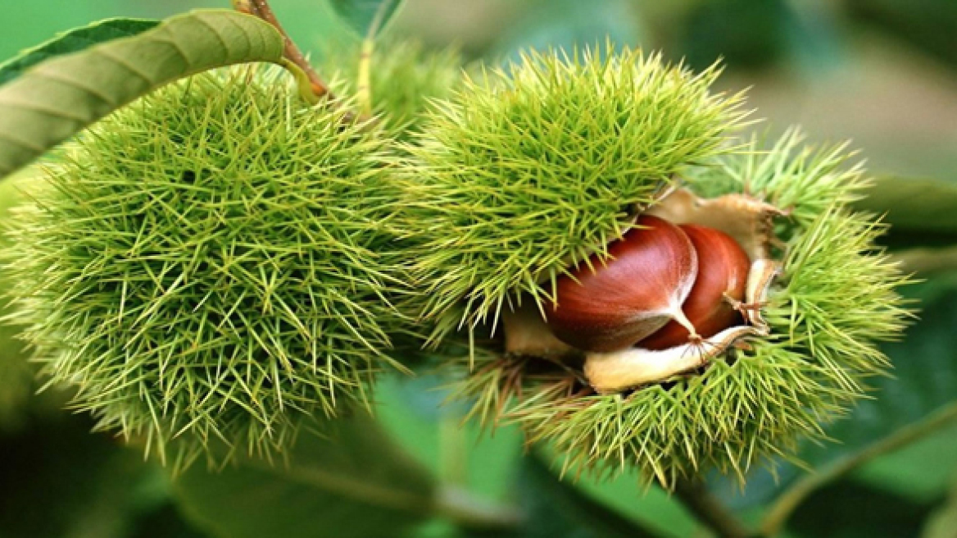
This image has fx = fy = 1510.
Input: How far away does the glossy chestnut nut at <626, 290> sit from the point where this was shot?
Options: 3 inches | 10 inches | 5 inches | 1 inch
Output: 10 inches
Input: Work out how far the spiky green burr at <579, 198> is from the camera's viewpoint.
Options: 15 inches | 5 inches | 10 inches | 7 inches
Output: 10 inches
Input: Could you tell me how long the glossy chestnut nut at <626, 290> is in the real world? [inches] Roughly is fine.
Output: 1 inch.
